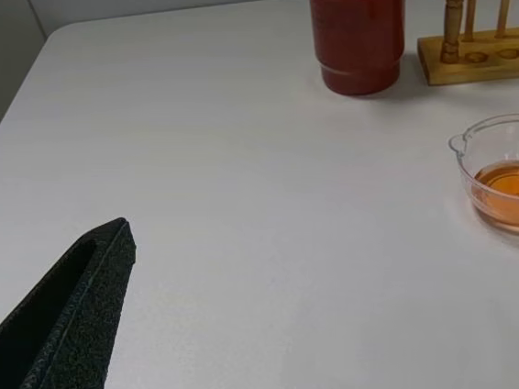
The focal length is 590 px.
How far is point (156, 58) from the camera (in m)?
0.601
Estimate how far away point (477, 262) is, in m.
0.368
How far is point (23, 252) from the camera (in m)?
0.413
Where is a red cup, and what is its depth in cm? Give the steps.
Position in the image: (356, 18)
Edges: (313, 25), (403, 25)
Span in pixels = 403 - 313 = 90 px
True span: about 7.3 cm
Distance = focal length * true span / span in pixels = 590 * 7.3 / 90 = 47.9 cm
